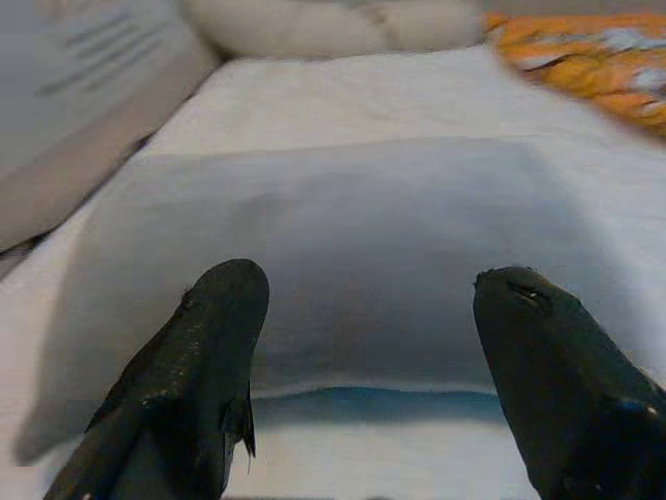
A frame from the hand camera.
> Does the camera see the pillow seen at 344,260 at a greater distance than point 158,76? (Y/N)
N
